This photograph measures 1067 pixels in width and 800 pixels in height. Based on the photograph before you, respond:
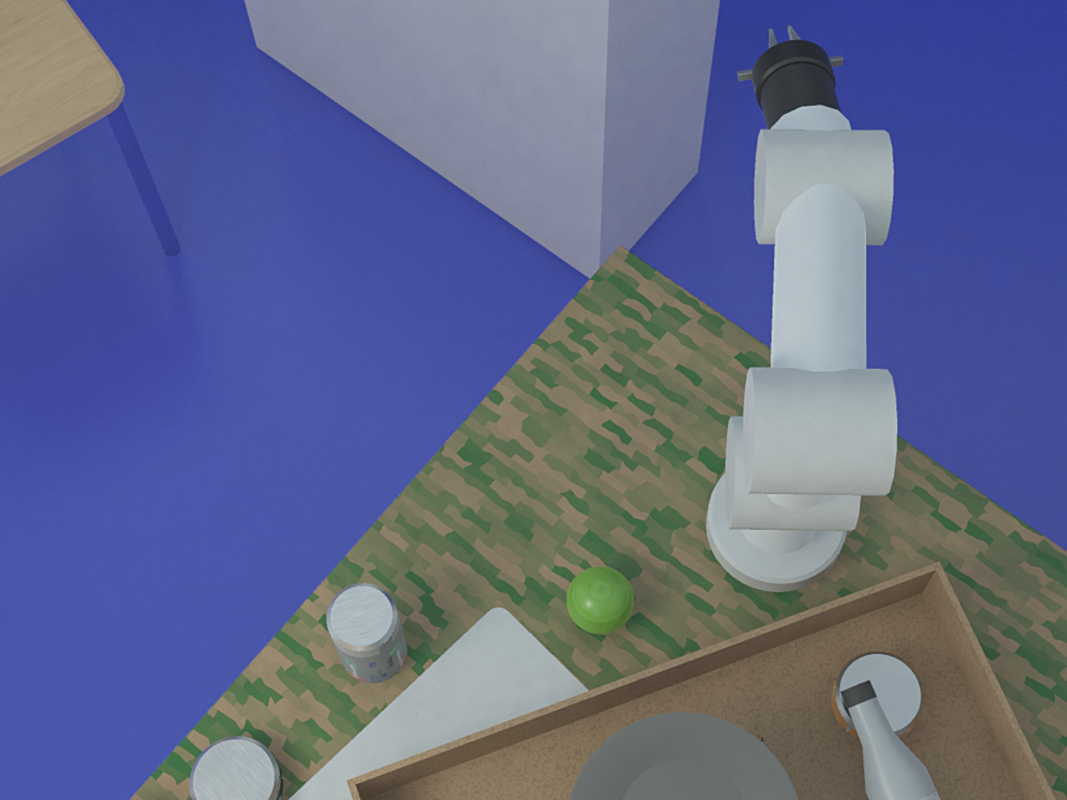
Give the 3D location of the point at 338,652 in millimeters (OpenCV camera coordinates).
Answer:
(-186, 240, 1711)

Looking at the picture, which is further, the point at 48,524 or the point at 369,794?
the point at 48,524

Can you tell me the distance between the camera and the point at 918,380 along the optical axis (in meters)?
2.810

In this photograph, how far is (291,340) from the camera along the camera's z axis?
2856mm

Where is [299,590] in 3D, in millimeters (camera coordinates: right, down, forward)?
(-350, 285, 2687)

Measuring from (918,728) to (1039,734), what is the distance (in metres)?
0.117

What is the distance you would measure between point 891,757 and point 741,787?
14.3cm

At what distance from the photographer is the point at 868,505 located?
6.020 feet

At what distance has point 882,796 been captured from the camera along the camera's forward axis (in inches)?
64.59

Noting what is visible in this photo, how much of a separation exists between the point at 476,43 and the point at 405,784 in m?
1.182

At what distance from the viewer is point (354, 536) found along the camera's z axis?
2.720 metres

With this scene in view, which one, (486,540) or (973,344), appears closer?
(486,540)

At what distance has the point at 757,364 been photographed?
1901 mm

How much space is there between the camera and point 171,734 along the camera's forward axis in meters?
2.602

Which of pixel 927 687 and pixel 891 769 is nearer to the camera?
pixel 891 769

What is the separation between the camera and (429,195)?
9.710ft

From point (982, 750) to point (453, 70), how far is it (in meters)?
1.343
